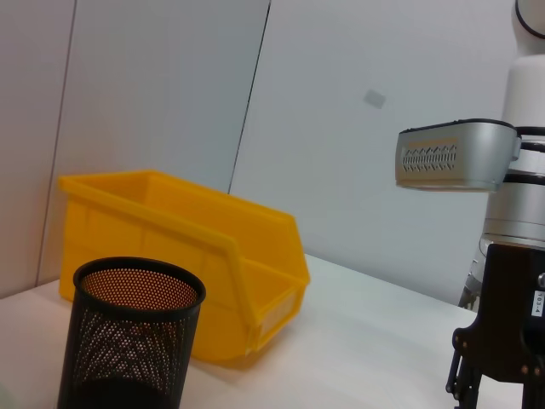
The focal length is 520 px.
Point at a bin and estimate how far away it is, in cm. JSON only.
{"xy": [122, 217], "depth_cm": 44.9}
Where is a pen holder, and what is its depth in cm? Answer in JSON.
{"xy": [122, 285], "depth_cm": 36.5}
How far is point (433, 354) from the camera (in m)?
0.581
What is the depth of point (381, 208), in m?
0.794
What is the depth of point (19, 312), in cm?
46.6
